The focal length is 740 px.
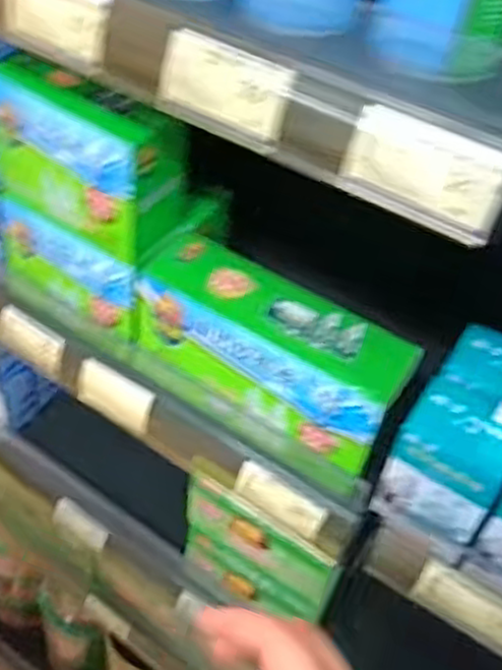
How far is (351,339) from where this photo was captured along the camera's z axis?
48.9 cm

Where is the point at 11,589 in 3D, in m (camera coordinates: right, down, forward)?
(-0.419, 0.443, 1.309)

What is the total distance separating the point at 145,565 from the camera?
920mm

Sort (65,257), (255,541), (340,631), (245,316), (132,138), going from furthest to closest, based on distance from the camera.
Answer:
1. (340,631)
2. (255,541)
3. (65,257)
4. (245,316)
5. (132,138)

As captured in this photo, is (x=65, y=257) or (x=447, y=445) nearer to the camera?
(x=447, y=445)

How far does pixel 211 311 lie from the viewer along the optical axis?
1.621ft

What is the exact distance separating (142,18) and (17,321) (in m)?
0.333

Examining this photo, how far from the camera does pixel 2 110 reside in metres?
0.495

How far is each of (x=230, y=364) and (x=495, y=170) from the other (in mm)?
246

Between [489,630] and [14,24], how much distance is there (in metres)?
0.471

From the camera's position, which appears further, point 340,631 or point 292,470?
point 340,631

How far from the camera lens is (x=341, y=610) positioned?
1699 mm

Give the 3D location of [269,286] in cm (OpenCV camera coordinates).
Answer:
(1.3, -3.4, 51.6)

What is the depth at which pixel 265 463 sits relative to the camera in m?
0.548

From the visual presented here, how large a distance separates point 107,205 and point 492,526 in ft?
1.027

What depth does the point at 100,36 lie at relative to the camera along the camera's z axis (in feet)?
1.231

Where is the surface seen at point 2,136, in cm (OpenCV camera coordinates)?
(-17.9, -14.3, 51.4)

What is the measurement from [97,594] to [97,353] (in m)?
0.492

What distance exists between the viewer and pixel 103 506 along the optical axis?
901 mm

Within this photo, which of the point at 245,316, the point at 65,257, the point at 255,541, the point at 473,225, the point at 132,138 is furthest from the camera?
the point at 255,541

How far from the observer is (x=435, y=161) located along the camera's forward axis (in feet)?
1.038

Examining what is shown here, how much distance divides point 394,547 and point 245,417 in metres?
0.129

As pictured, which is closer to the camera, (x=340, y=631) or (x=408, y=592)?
(x=408, y=592)
